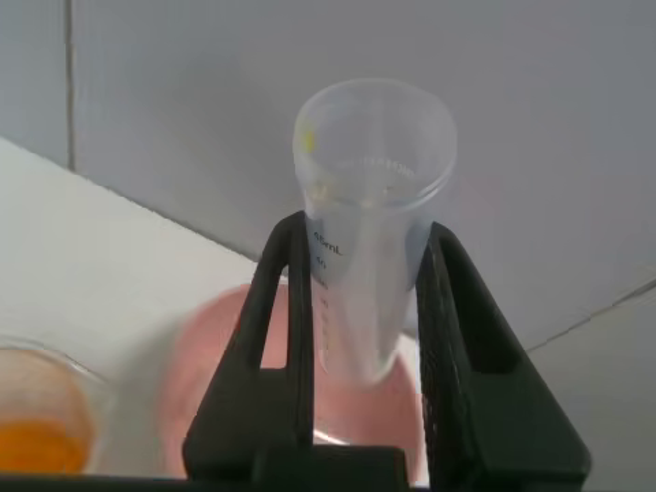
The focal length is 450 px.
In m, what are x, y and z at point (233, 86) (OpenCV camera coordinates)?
(-0.056, -0.093, 0.260)

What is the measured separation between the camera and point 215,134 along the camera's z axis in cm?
28.7

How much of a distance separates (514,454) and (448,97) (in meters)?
0.206

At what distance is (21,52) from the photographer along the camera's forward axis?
278 millimetres

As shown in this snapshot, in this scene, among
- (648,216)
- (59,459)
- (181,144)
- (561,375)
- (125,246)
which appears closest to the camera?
(59,459)

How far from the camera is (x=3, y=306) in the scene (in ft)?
0.888

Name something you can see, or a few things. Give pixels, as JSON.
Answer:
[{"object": "tube", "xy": [372, 192]}]

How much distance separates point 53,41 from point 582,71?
29.6 centimetres

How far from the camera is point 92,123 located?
0.306m

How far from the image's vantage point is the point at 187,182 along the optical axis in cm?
32.4

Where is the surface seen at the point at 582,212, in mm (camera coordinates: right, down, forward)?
(154, -20, 268)

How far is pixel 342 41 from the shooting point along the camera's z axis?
0.745 ft

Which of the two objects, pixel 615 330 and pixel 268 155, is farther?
pixel 615 330

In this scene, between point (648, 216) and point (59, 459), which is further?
point (648, 216)

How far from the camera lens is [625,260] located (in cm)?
28.6

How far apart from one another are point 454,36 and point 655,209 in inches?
6.19

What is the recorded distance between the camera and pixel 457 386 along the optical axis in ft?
0.255

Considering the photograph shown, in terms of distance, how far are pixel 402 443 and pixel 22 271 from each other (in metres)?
0.266
